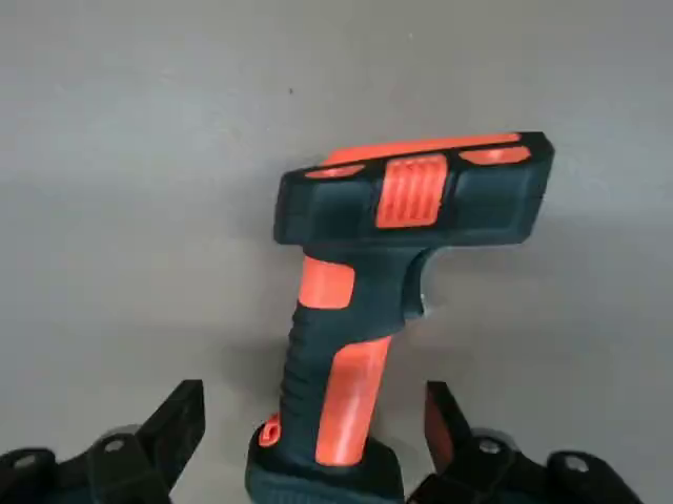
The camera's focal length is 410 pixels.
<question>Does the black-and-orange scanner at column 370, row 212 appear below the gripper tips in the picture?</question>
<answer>no</answer>
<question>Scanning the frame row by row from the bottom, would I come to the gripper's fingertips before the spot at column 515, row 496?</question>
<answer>no</answer>
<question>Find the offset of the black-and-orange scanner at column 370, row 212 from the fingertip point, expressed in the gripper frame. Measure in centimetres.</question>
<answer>right: 2.0, then up: 6.8, then back: 0.4</answer>
